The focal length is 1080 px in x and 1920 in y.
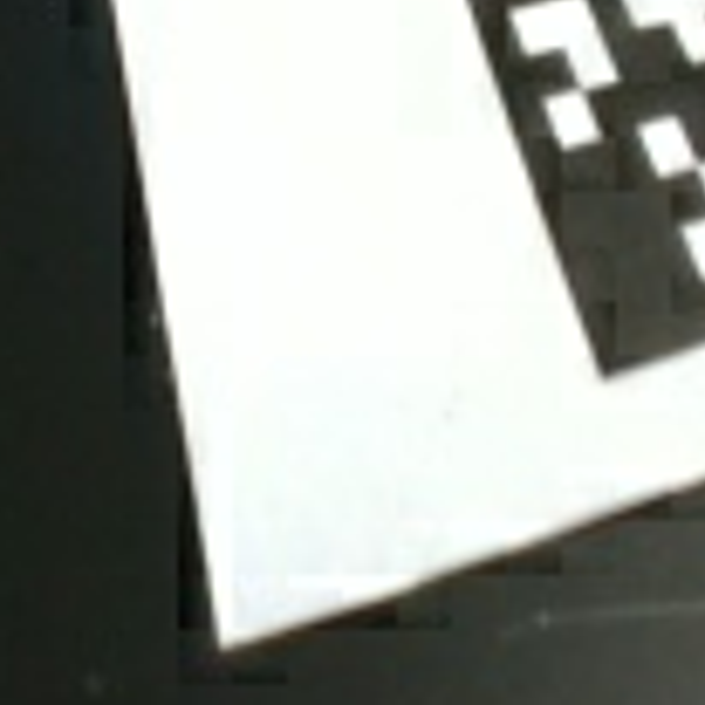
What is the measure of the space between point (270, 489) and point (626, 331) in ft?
0.160

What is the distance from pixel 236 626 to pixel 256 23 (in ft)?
0.202

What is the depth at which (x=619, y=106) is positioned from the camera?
0.160 meters

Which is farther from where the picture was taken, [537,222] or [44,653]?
[537,222]

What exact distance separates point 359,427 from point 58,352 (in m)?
0.037

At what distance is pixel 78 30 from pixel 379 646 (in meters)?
0.072

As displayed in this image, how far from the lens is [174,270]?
0.139 meters

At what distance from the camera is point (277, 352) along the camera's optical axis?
13.5 cm

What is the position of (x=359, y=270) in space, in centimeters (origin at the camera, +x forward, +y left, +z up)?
(14.2, -0.1, 0.6)

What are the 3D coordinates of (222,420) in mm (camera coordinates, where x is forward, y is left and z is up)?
(129, 16, -5)

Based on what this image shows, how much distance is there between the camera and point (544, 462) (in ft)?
0.433

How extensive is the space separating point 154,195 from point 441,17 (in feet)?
0.157

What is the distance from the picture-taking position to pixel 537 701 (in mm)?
118

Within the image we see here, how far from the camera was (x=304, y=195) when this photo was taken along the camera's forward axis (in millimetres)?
147

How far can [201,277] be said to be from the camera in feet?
0.456

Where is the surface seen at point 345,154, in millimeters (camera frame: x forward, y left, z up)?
(151, 1, 15)

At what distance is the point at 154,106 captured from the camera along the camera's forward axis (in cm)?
15.1

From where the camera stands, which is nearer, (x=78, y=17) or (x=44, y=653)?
(x=44, y=653)

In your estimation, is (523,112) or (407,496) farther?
(523,112)

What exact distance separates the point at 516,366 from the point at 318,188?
30 mm

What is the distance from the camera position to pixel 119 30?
0.516 feet
